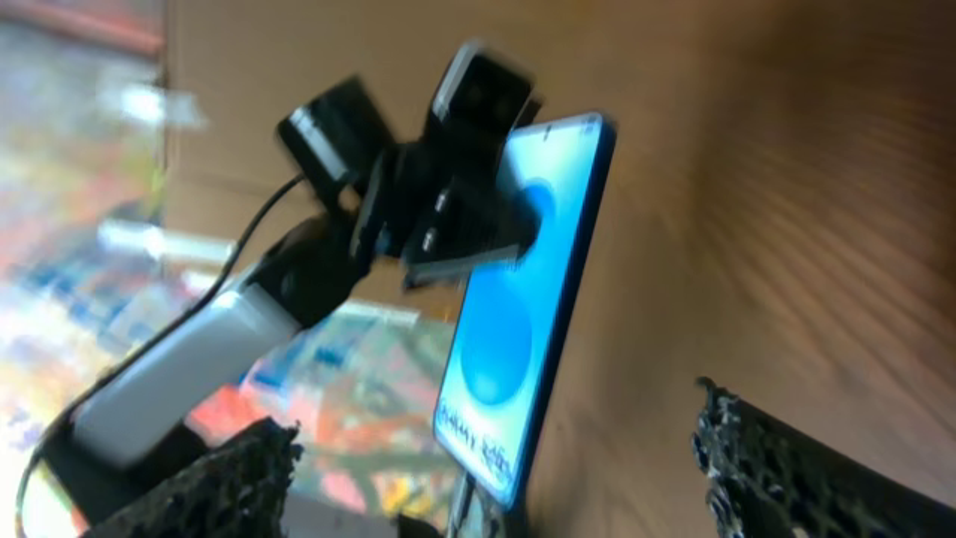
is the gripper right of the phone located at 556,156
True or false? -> false
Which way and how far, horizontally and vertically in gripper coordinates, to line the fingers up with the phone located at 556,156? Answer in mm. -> right by 34 millimeters / up by 29 millimeters
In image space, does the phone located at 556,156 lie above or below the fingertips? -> above
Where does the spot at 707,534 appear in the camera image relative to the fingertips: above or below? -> below
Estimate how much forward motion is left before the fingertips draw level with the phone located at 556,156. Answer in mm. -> about 130 millimeters
